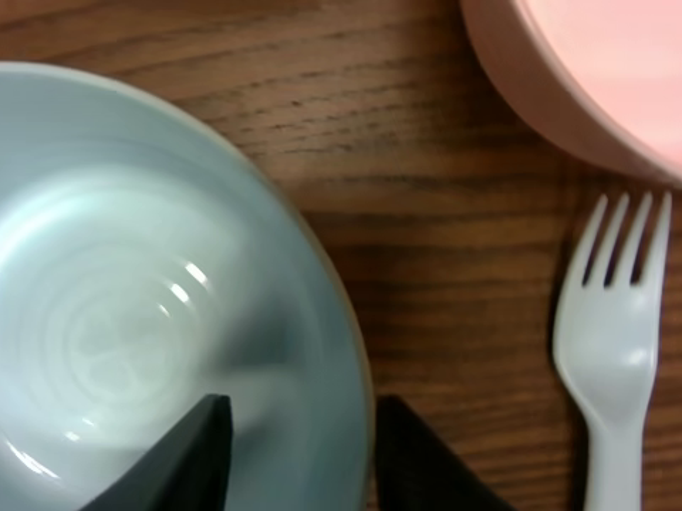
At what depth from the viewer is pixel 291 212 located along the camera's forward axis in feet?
0.379

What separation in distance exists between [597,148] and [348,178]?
0.053 meters

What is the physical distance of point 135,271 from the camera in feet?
0.378

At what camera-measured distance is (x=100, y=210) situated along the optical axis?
4.38 inches

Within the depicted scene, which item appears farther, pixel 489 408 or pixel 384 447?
pixel 489 408

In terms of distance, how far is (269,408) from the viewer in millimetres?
120

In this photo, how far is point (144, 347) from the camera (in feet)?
0.390

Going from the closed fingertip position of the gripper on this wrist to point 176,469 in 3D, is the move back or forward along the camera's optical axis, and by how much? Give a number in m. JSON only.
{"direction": "back", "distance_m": 0.033}

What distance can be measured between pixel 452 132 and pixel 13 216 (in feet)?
0.371

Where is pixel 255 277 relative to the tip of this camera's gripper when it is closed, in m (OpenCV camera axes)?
(-0.012, -0.029, 0.022)

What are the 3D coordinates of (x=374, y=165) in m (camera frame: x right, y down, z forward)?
(0.008, -0.023, 0.118)

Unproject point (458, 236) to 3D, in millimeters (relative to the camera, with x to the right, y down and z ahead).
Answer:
(30, -5, 122)

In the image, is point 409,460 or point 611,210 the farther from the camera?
point 611,210

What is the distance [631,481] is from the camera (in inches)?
4.75

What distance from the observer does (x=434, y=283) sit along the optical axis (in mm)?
122

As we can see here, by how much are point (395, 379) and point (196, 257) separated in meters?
0.061

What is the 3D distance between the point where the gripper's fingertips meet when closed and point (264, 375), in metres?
0.027

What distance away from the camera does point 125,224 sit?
4.43 inches

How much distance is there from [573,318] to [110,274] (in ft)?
0.387

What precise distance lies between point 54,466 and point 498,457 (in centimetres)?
12.2

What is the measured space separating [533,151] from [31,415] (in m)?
0.151

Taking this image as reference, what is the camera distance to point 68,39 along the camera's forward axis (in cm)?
11.0

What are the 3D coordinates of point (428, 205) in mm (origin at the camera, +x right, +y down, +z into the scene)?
(22, -13, 120)

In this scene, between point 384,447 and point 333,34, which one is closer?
point 384,447

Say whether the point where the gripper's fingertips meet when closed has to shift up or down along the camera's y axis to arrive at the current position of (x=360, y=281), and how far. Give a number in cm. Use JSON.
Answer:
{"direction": "up", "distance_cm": 2.8}
